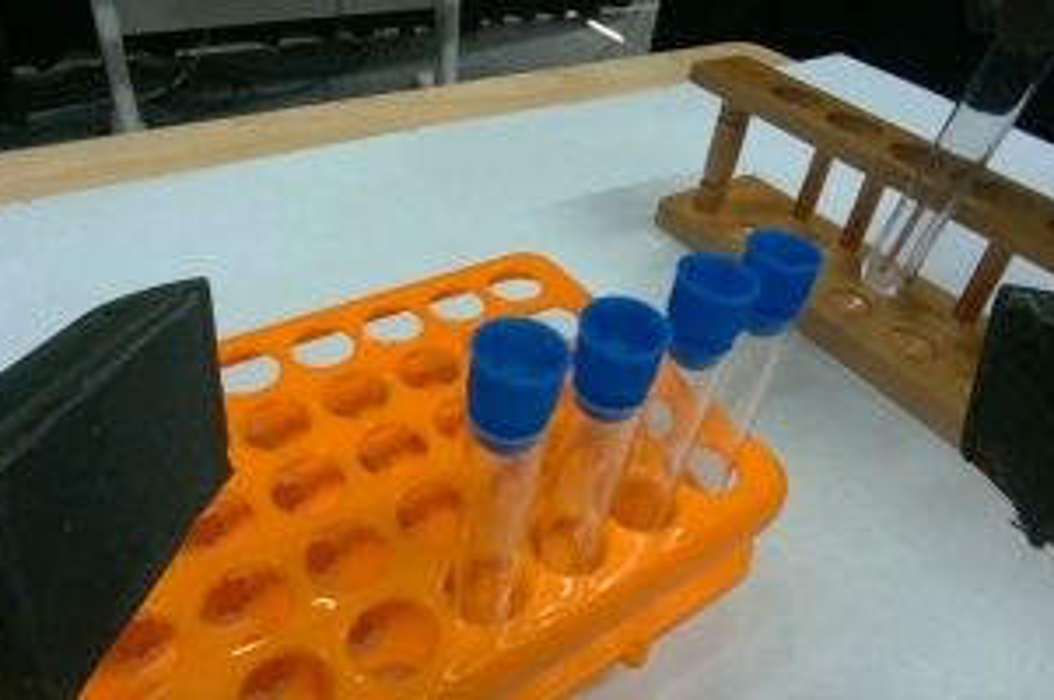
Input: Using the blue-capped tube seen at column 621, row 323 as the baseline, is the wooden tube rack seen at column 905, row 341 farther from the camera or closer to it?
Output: Farther
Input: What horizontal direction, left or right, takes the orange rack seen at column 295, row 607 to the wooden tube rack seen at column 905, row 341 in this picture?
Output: Right
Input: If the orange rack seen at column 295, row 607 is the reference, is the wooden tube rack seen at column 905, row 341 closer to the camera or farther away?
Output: Farther
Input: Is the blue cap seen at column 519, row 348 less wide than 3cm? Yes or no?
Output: Yes
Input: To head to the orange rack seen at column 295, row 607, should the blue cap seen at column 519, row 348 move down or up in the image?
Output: Down
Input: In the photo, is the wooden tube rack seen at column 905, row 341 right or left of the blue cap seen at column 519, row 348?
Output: Right
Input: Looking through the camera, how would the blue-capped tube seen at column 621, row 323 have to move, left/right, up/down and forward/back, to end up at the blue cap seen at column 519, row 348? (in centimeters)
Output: Left: 1.8cm, down: 0.3cm, back: 1.1cm
